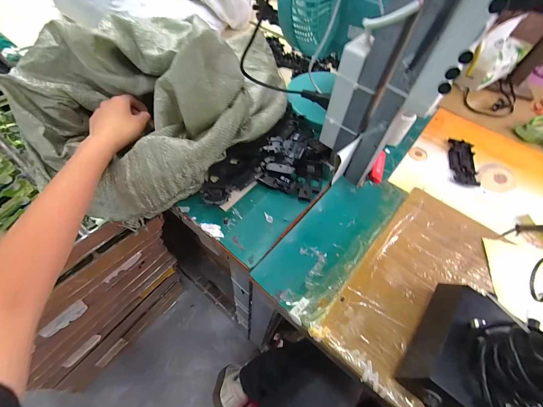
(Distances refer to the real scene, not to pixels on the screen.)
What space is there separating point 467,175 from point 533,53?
41.8 cm

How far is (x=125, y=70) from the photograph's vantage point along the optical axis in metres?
0.402

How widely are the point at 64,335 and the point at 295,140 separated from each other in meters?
0.707

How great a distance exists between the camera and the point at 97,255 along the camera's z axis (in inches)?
21.61

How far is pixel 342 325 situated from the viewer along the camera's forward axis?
0.316 meters

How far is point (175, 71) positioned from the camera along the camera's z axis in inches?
12.75

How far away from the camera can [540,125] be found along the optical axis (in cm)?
56.6

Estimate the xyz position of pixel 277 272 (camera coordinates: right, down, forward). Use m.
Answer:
(0.009, 0.096, 0.350)

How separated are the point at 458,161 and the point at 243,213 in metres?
0.424

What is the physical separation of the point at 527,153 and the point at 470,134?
0.414ft

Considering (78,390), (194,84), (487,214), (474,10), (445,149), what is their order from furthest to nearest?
(78,390) > (445,149) > (487,214) > (194,84) > (474,10)

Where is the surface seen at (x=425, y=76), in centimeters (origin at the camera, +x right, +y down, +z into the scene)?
(17.0, -14.1, 28.4)

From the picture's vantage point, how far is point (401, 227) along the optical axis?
1.317ft

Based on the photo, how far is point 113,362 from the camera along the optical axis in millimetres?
902

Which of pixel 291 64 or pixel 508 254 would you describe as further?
pixel 291 64

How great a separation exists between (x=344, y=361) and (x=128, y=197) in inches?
13.84

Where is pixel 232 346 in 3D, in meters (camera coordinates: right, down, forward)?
(-0.156, 0.571, 1.003)

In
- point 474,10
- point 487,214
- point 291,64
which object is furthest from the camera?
point 291,64

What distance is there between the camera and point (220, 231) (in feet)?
1.229

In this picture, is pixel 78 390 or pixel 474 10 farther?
pixel 78 390

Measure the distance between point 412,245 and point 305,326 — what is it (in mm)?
207

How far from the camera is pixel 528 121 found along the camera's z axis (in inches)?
21.85

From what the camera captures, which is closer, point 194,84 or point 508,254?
point 194,84
